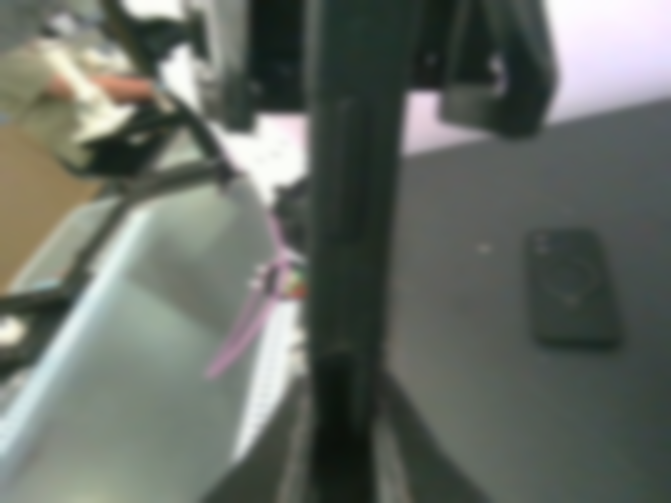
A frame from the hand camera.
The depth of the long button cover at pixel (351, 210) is 2.4 inches.
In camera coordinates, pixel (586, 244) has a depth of 17.6 inches.
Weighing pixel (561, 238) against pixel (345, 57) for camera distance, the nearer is pixel (345, 57).
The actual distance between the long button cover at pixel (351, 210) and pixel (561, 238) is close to 18.8 inches.
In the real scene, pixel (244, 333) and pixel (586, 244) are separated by 16.4 inches, point to point.
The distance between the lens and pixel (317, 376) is 2.9 inches.
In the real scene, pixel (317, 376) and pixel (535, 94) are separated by 2.9 inches, point to point.
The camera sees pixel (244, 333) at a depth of 20.7 inches.
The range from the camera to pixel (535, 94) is 3.4 inches.
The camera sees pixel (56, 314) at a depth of 27.1 inches.
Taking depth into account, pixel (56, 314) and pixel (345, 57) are 31.5 inches apart.
